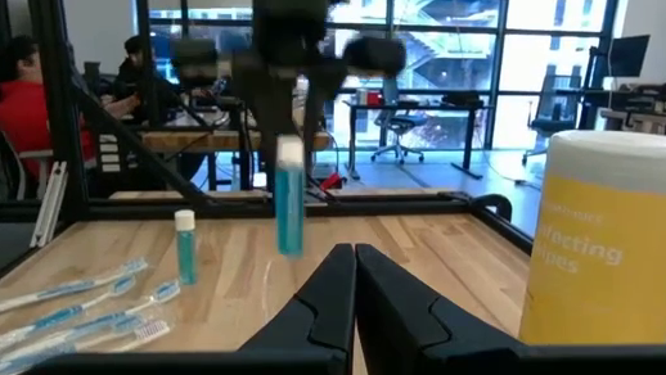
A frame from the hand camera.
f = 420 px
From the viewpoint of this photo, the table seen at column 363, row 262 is 0.09 metres away.
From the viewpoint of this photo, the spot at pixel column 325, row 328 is 0.06 metres away.
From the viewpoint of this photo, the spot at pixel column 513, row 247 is 0.65 metres away.
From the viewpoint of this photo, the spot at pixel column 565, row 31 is 4.89 metres away.
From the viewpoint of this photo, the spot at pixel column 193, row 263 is 0.51 metres away.
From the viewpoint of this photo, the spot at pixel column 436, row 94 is 4.74 metres away.
